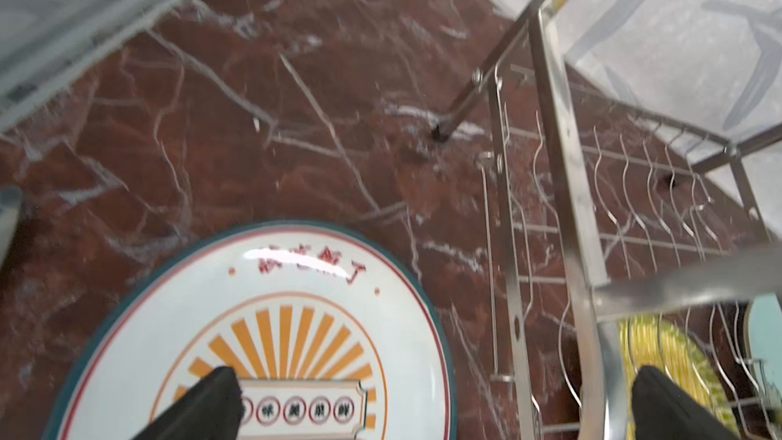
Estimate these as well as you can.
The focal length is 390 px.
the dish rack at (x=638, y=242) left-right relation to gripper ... right
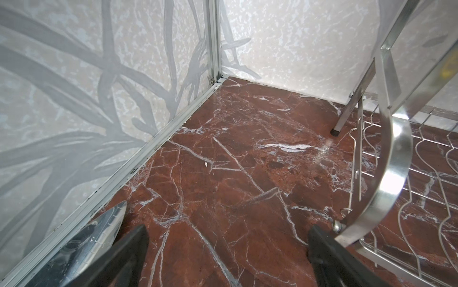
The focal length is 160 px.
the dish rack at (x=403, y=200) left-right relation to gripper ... right
